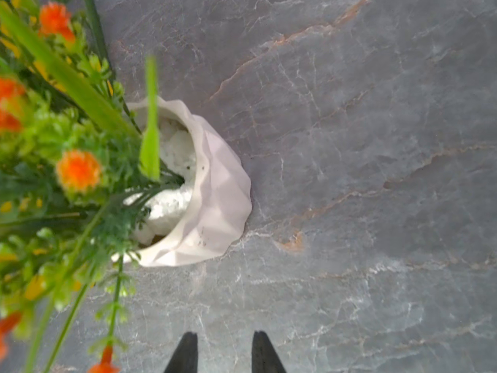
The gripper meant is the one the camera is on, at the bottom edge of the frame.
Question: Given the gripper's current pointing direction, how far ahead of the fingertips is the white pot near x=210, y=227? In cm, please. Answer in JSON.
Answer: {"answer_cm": 6}

